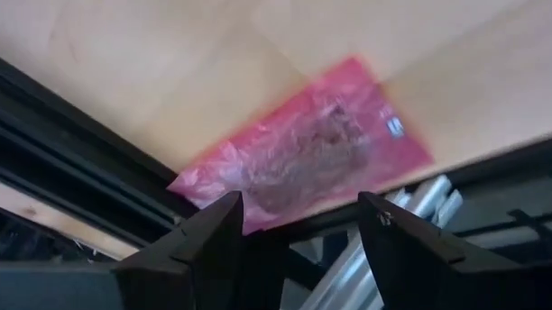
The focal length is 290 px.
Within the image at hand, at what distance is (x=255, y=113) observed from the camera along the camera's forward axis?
0.122 m

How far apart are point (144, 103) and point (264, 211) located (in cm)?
8.3

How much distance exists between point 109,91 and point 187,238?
0.300 feet

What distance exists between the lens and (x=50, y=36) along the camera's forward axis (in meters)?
0.110

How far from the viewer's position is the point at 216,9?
92 mm

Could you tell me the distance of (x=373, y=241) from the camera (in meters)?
0.091

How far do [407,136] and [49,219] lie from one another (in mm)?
256

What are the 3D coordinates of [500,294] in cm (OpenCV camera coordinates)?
(3.7, 2.3, 4.8)

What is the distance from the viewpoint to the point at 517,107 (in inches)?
3.88

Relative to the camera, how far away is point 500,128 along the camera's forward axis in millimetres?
105

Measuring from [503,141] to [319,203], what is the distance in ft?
0.273

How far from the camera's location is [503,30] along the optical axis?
3.21 inches

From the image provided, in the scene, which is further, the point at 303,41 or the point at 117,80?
the point at 117,80

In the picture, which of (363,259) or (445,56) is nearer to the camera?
(445,56)

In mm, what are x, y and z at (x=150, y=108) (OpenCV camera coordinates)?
(-56, -21, 130)

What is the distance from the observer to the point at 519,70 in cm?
8.9

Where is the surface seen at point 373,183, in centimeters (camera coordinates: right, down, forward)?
(4.6, 1.3, 13.7)

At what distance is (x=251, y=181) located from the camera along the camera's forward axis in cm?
14.8

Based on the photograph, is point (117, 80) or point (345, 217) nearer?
point (117, 80)

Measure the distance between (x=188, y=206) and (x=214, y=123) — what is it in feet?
0.188
